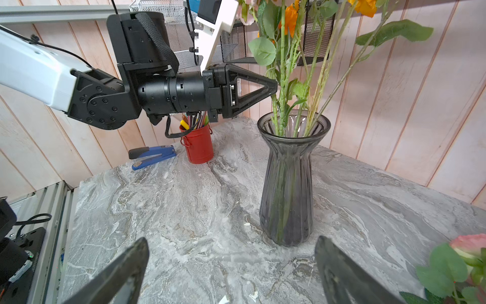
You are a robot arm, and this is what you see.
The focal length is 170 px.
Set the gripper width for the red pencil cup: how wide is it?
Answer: That'd be about 3.5 inches.
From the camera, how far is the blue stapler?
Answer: About 24.4 inches from the camera.
